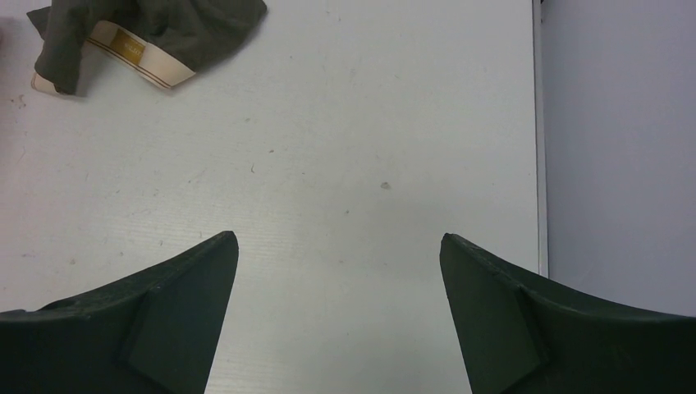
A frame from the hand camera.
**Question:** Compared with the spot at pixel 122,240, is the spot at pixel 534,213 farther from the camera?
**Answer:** yes

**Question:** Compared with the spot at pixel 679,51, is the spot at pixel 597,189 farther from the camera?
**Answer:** yes

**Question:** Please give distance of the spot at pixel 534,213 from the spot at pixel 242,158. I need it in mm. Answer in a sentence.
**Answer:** distance from the spot at pixel 534,213 to the spot at pixel 242,158 is roughly 336 millimeters

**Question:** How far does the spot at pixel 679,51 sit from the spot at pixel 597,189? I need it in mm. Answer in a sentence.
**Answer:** The distance of the spot at pixel 597,189 from the spot at pixel 679,51 is about 144 millimeters.

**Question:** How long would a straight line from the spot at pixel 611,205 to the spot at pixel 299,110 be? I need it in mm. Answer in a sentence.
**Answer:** The straight-line distance between the spot at pixel 611,205 and the spot at pixel 299,110 is 351 millimeters.

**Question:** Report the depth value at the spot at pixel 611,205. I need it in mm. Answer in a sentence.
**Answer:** The spot at pixel 611,205 has a depth from the camera of 369 millimeters.

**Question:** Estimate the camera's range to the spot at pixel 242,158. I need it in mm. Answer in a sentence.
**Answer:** By my estimate, the spot at pixel 242,158 is 386 millimeters from the camera.

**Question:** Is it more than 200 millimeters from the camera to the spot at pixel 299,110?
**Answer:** yes

